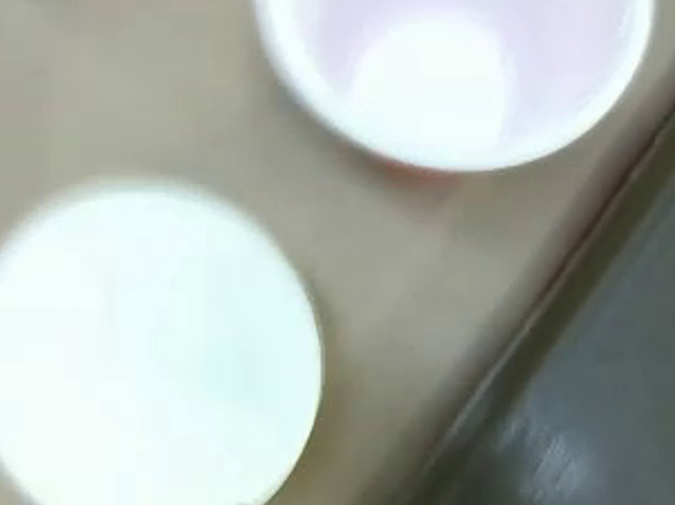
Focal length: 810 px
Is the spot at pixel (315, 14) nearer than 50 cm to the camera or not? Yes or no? Yes
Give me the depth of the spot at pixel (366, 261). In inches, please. That's 11.7 in.
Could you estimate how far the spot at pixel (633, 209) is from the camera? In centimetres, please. Estimated at 28.9 cm.
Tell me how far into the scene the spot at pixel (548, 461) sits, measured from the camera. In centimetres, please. It's roughly 28.5 cm from the lens.
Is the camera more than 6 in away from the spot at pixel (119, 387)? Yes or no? Yes
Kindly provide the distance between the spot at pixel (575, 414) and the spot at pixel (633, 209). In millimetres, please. Somewhere around 80 mm.
